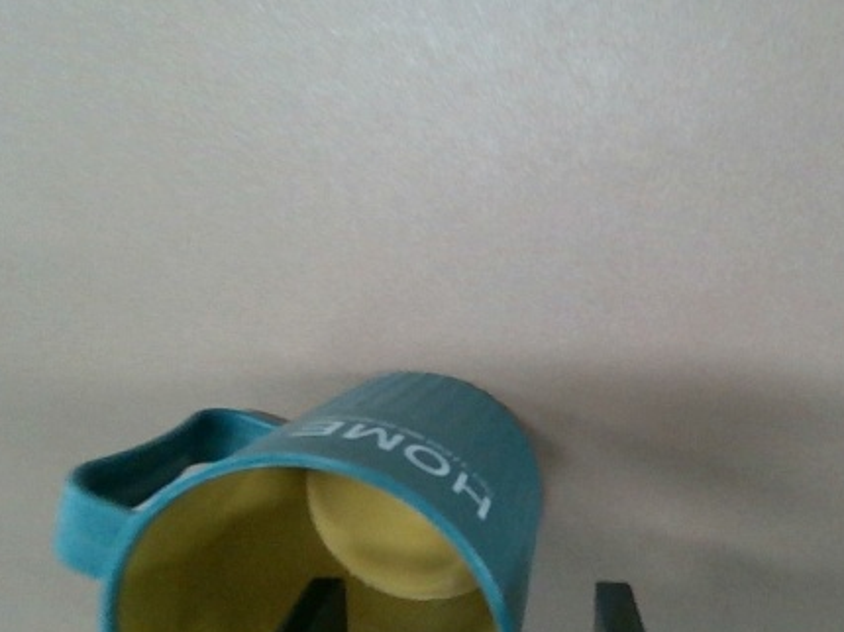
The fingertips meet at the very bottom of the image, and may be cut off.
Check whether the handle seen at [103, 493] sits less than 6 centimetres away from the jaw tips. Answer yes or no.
No.
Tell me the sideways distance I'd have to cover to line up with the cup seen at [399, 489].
1.2 centimetres left.
